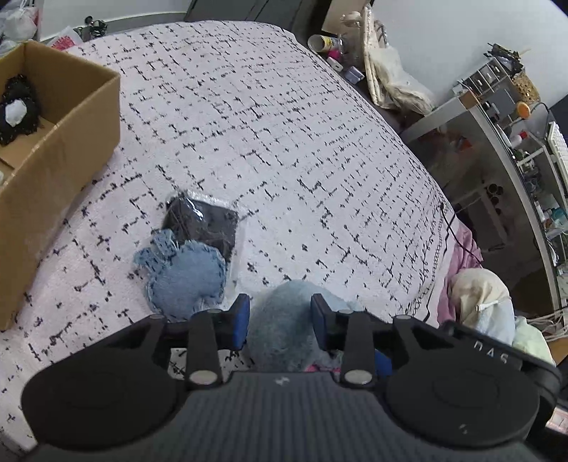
the surface at x=441, y=338 distance from viewpoint	75 mm
the surface at x=91, y=110 camera distance	129 mm
the surface at x=389, y=258/the surface at x=274, y=207 closer to camera	the surface at x=274, y=207
the surface at x=342, y=240 or the surface at x=471, y=190 farther away	the surface at x=471, y=190
